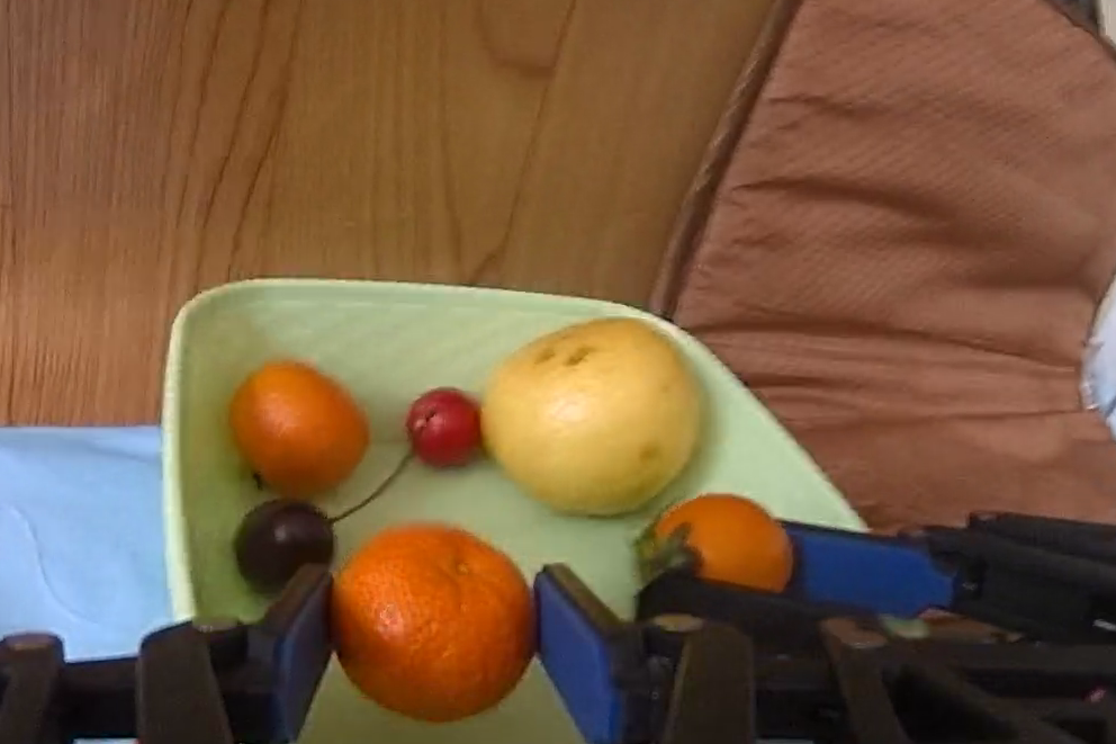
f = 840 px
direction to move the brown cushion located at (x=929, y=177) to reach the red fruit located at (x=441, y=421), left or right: left
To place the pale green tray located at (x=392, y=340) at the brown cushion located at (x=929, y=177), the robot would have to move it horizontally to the right in the image.
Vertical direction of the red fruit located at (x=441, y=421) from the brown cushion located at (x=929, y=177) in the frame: down
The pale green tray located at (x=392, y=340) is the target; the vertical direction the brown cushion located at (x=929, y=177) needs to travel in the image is down.
